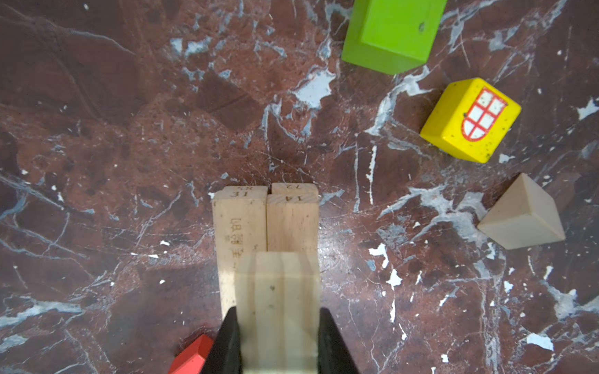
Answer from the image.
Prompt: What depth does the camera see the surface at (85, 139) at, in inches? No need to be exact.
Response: 5

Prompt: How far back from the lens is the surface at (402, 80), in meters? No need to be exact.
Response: 0.13

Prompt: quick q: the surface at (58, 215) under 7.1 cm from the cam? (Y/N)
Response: N

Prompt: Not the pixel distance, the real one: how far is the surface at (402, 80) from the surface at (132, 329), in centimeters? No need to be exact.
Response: 22

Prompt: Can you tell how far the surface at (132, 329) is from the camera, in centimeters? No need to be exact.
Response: 15

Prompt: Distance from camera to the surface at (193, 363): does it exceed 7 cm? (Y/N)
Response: Y

